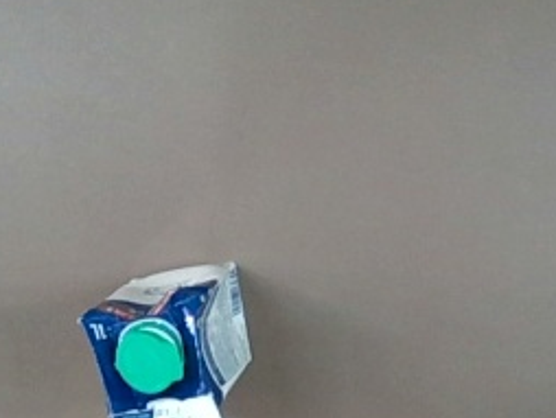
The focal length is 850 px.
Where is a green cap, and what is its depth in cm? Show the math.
Location: (149, 362)
Endpoints: (149, 318), (149, 392)
Span in pixels = 392 - 318 = 74 px
Physical span ≈ 3.6 cm
Depth = focal length × physical span / span in pixels = 850 × 3.6 / 74 = 41.4 cm
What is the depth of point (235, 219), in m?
0.579
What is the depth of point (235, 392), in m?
0.593
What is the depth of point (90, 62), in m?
0.571
